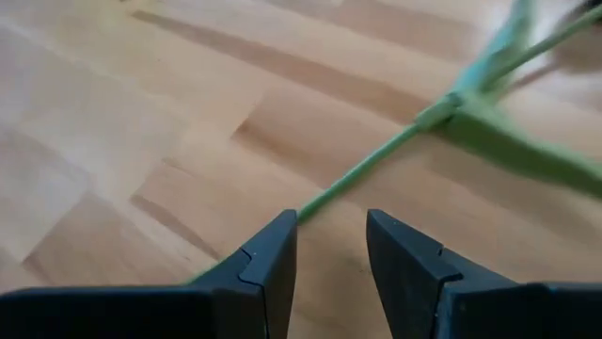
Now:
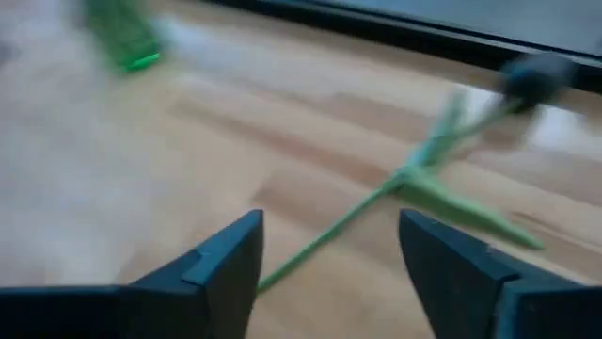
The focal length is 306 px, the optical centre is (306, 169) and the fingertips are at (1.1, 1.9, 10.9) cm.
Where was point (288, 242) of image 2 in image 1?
[286, 191]
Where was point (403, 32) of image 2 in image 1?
out of view
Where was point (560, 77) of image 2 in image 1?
out of view
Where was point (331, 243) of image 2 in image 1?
[347, 196]
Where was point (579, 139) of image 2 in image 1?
out of view
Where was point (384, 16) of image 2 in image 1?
out of view
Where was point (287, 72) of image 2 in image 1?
out of view
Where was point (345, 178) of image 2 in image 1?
[367, 108]
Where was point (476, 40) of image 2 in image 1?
out of view
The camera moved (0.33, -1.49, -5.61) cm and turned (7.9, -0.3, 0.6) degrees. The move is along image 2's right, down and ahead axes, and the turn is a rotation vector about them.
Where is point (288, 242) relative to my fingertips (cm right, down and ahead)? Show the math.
Match in image 1: (286, 191)
Lens distortion: small
With the camera's turn undone = (286, 191) rotated by (-7.9, 0.3, -0.6) degrees = (288, 234)
Parallax in y = 234 - 242 = -8 px, too small to triangulate
Depth: about 18.4 cm
Right of the camera = (x - centre x) * depth / focal length = (288 - 306) * 18.4 / 306 = -1.1 cm
Down from the camera = (y - centre y) * depth / focal length = (242 - 169) * 18.4 / 306 = 4.4 cm
Offset = (right, down, depth) - fingertips = (-1.1, 4.4, 18.4) - (1.1, 1.9, 10.9) = (-2.2, 2.5, 7.5) cm
Between the fingers? no
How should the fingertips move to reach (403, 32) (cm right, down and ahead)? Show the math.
Match in image 1: out of view, so can't triangulate
Depth: about 26.8 cm
Right of the camera = (x - centre x) * depth / focal length = (403 - 306) * 26.8 / 306 = 8.5 cm
Down from the camera = (y - centre y) * depth / focal length = (32 - 169) * 26.8 / 306 = -12.0 cm
Offset = (right, down, depth) - fingertips = (8.5, -12.0, 26.8) - (1.1, 1.9, 10.9) = (7.4, -13.9, 15.9) cm
Between the fingers? no
